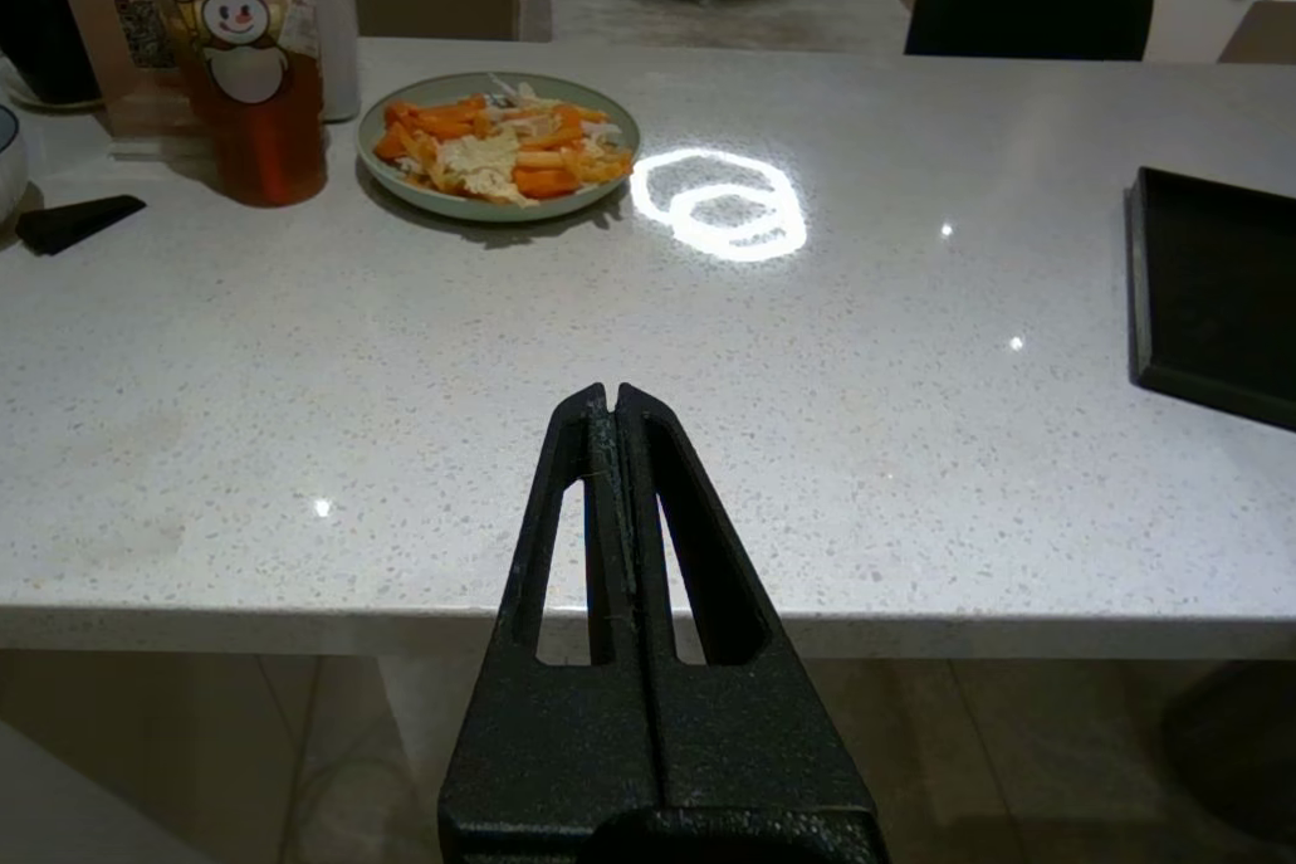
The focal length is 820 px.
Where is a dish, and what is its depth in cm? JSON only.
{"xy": [448, 91], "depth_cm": 62.8}
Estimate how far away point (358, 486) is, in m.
0.377
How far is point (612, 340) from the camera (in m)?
0.457
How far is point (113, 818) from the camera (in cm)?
56.2
